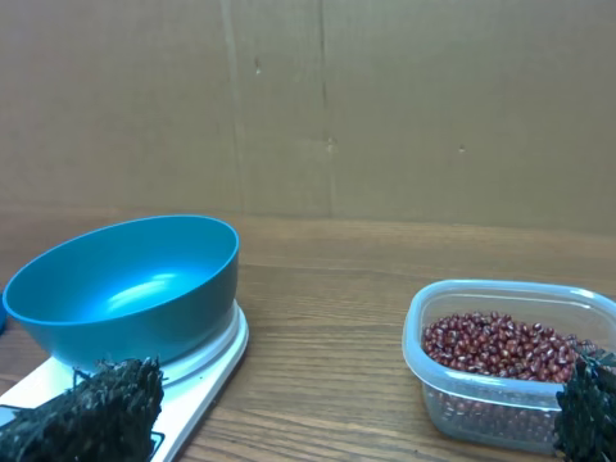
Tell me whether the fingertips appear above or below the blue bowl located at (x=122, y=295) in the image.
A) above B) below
B)
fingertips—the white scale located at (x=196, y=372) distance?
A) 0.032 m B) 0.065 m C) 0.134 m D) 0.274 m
D)
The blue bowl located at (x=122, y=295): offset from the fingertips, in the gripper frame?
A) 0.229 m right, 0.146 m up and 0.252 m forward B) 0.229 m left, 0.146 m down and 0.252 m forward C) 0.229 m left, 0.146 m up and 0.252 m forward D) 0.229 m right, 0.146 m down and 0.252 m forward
B)
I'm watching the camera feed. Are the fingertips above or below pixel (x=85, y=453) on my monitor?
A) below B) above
B)
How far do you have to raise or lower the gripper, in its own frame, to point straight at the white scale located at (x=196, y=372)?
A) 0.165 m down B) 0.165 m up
A)
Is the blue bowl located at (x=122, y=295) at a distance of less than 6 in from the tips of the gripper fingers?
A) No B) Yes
A)
